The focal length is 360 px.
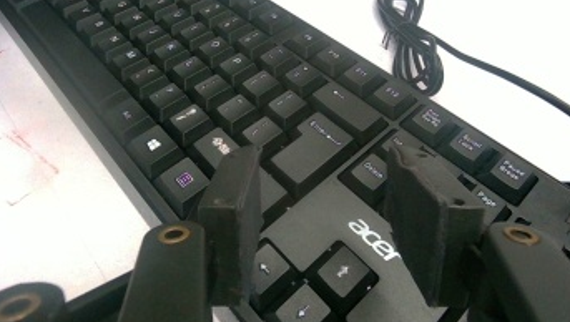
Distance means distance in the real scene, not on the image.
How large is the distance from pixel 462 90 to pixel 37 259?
0.222 m

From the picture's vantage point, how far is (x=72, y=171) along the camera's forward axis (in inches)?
6.68

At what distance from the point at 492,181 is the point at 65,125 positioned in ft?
0.663

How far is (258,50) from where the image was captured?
18.9cm

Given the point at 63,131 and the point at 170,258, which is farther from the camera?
the point at 63,131

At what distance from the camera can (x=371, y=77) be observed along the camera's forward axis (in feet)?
0.568

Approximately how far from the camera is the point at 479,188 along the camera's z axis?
0.139 metres

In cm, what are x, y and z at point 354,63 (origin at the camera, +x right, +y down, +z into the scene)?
(3.6, -4.9, 18.2)

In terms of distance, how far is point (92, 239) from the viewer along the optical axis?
0.150 m

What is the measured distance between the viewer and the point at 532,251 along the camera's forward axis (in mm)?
61

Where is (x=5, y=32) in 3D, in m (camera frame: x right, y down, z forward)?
(-0.180, -0.083, 0.233)

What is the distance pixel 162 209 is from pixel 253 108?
0.192 ft

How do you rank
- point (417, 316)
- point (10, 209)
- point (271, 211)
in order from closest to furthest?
point (417, 316) < point (271, 211) < point (10, 209)

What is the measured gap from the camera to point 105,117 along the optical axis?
0.166 meters

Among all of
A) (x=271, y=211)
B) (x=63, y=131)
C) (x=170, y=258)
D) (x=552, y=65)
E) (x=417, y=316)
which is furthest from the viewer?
(x=552, y=65)

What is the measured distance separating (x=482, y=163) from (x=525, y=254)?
98 millimetres

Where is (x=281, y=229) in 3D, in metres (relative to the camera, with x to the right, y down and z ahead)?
(-0.001, 0.025, 0.133)

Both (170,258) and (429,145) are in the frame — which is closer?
(170,258)

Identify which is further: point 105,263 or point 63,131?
point 63,131

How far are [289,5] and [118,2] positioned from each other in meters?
0.110

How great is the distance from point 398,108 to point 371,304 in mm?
87

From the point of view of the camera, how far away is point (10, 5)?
225 mm

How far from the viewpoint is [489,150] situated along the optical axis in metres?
0.149
